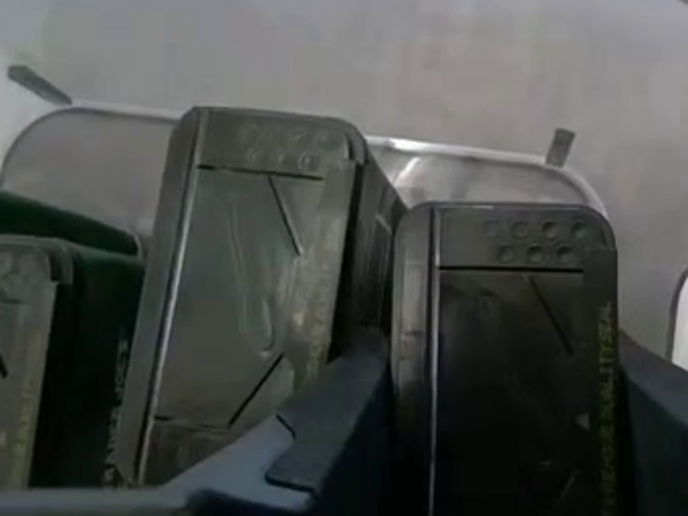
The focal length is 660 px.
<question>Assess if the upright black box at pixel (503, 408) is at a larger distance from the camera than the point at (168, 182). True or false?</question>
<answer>false</answer>
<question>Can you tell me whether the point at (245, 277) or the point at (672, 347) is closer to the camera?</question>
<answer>I'd say the point at (245, 277).</answer>
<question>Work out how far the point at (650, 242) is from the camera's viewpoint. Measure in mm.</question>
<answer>Somewhere near 167 mm.</answer>
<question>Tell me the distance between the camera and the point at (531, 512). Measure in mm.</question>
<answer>Approximately 80 mm.</answer>
